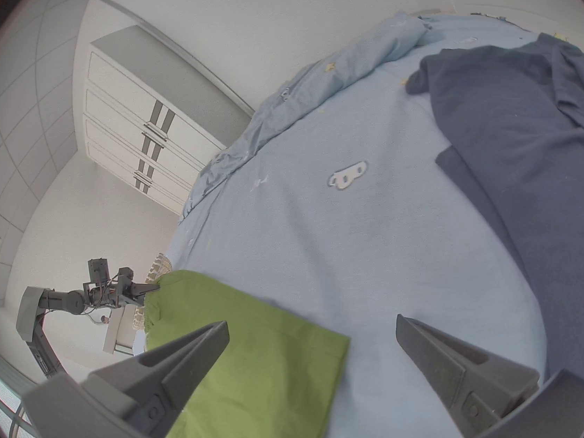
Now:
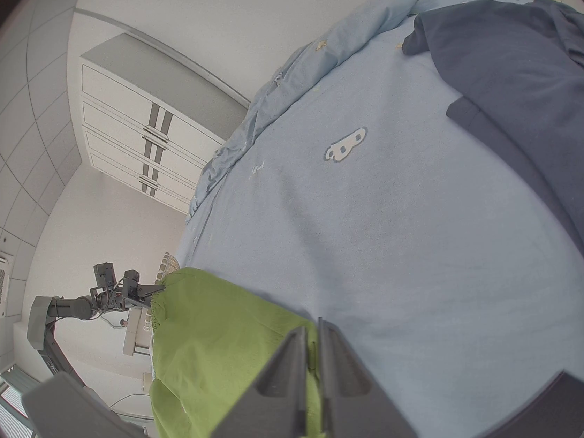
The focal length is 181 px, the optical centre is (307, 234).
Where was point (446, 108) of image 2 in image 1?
[436, 156]
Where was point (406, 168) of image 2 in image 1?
[397, 205]
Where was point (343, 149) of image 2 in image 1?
[345, 178]
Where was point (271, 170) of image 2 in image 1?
[276, 186]
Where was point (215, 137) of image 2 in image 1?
[215, 141]
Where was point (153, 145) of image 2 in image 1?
[152, 142]
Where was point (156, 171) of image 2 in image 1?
[151, 168]
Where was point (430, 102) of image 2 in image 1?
[423, 146]
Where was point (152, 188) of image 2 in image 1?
[146, 185]
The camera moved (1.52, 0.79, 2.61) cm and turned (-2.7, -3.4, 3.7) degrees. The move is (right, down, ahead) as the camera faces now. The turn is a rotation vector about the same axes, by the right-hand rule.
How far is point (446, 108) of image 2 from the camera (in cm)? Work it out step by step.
Match in image 1: (436, 156)
Lens distortion: too large to triangulate
Depth by eye ≈ 9.4 cm
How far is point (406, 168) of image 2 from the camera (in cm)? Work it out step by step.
Match in image 1: (397, 205)
Lens distortion: too large to triangulate
Depth by eye ≈ 10.5 cm
